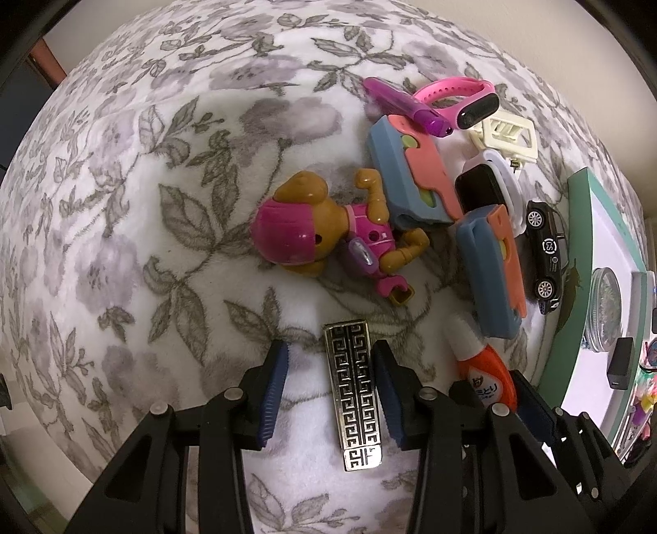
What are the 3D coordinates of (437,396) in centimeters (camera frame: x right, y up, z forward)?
(3.8, -3.9, 7.5)

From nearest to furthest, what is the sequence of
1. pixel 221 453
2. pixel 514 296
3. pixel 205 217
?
pixel 221 453, pixel 514 296, pixel 205 217

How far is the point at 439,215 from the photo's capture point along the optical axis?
11.3cm

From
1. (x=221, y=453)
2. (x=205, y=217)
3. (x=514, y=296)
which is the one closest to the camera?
(x=221, y=453)

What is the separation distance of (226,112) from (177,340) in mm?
152

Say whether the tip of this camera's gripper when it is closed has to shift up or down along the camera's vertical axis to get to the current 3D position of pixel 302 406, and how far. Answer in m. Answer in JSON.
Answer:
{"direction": "down", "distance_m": 0.030}

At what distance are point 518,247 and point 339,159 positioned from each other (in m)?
0.134

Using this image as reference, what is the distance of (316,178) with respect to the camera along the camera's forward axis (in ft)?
0.318

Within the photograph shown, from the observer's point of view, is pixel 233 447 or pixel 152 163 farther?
pixel 152 163

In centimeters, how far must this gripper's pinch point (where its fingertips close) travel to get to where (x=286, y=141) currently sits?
12.4

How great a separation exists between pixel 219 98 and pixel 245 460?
244 mm

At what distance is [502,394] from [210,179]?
207 mm

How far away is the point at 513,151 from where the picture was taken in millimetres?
122

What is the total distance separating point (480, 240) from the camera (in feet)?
0.312

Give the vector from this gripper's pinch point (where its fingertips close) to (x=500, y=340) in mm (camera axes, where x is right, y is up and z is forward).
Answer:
(110, -2, 0)

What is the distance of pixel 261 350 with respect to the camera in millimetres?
123

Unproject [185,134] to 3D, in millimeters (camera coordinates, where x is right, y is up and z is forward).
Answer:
(-99, 104, 134)

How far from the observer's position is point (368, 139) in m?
0.125

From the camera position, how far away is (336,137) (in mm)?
138

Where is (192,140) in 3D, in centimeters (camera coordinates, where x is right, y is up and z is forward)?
(-9.1, 9.6, 13.3)

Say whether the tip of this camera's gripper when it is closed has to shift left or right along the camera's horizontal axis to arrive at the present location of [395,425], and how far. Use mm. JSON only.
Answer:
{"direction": "right", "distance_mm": 24}

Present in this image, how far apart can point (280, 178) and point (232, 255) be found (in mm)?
51

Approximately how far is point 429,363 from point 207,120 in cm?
21.2

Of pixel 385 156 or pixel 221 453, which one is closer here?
pixel 221 453

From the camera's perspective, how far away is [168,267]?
12.4 cm

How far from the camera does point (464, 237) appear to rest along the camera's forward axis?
0.098 meters

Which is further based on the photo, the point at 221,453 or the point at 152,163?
the point at 152,163
